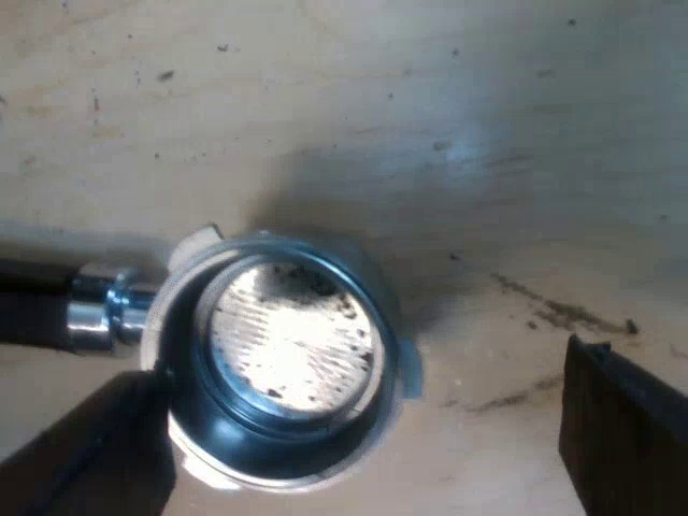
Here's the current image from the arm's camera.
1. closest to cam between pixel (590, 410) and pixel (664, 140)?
Pixel (590, 410)
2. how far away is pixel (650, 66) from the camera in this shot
Approximately 15.1 centimeters
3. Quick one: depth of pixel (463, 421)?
Approximately 18.0 centimeters
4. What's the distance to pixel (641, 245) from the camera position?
Approximately 16.0 centimeters
